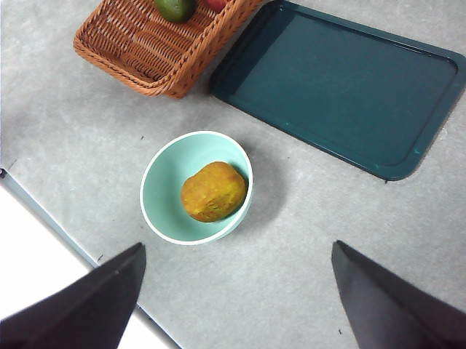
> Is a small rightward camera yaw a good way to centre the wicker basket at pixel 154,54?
no
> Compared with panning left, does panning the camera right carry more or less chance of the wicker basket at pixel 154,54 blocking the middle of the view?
less
